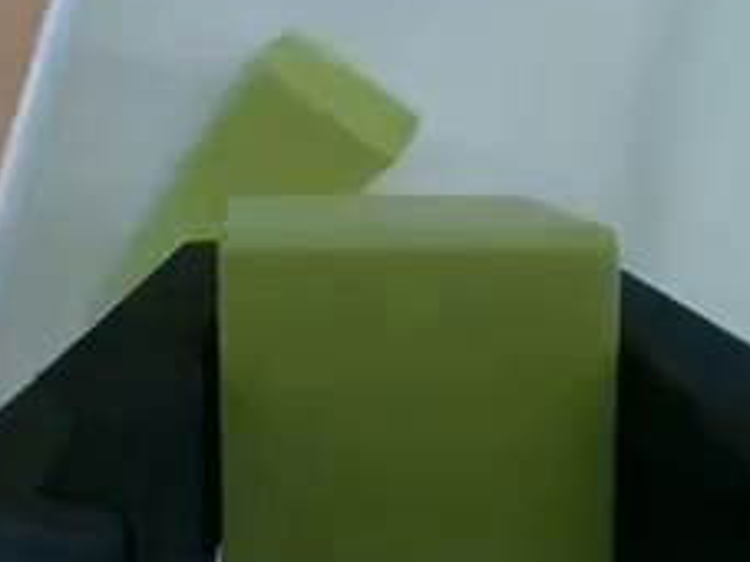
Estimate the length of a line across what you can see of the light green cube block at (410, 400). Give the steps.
Physical span: about 3.0 cm
Opposite edges: (219, 400), (616, 400)
Apparent span = 616 - 219 = 397 px
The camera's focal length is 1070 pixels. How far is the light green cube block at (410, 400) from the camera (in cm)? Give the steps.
Distance from the camera = focal length * physical span / apparent span = 1070 * 3.0 / 397 = 8.1 cm
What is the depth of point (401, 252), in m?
0.082
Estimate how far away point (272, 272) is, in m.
0.081
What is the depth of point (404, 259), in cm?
8.2
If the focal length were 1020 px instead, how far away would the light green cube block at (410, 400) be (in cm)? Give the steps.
Distance from the camera = focal length * physical span / apparent span = 1020 * 3.0 / 397 = 7.7 cm
